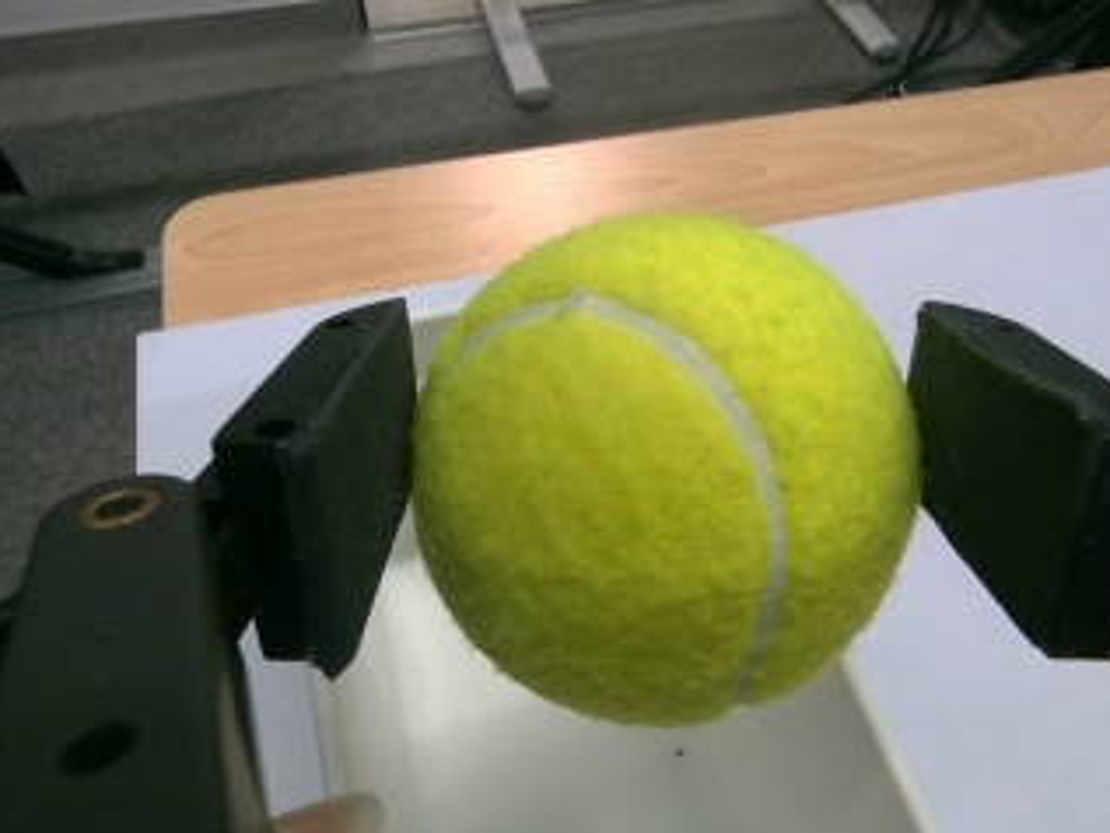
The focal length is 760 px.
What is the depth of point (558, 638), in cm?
9.0
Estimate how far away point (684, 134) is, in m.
0.409
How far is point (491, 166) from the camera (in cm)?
38.7
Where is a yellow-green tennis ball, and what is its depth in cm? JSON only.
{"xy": [667, 428], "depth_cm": 8.2}
